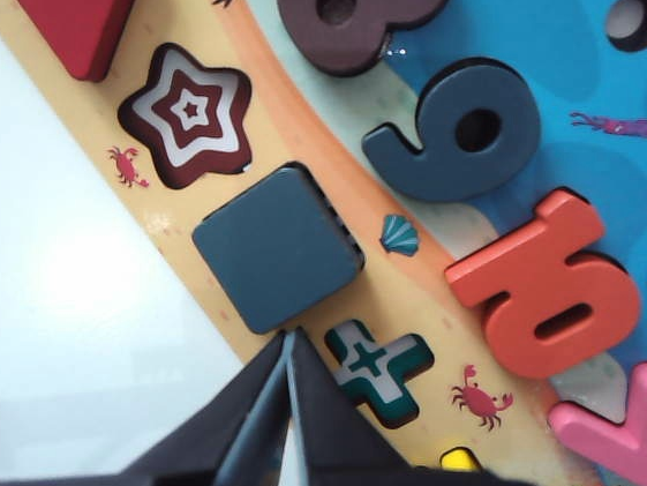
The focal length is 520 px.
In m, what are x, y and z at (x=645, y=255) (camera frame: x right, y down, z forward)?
(0.080, 0.003, 0.131)

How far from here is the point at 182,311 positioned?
0.145 metres

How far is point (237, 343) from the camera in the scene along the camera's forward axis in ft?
0.481

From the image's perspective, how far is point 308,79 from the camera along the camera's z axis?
12.7 centimetres

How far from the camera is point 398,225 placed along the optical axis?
134 millimetres

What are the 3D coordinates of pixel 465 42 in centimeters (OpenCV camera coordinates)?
(3.3, -4.6, 12.2)

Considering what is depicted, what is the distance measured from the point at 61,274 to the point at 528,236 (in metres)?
0.121

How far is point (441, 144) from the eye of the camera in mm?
121

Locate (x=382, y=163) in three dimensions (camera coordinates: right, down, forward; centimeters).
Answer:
(1.4, -1.9, 12.5)

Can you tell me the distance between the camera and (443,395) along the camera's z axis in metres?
0.145

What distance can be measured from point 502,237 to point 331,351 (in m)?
0.056

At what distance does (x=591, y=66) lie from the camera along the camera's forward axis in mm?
121

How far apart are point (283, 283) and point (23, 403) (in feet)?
0.269

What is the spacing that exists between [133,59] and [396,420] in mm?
120

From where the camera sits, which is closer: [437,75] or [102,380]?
[437,75]

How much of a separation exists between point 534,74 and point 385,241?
5.2 centimetres

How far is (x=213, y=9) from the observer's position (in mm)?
125

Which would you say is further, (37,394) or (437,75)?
(37,394)

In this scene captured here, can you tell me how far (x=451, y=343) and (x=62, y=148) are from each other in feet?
0.375

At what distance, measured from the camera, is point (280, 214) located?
0.420ft
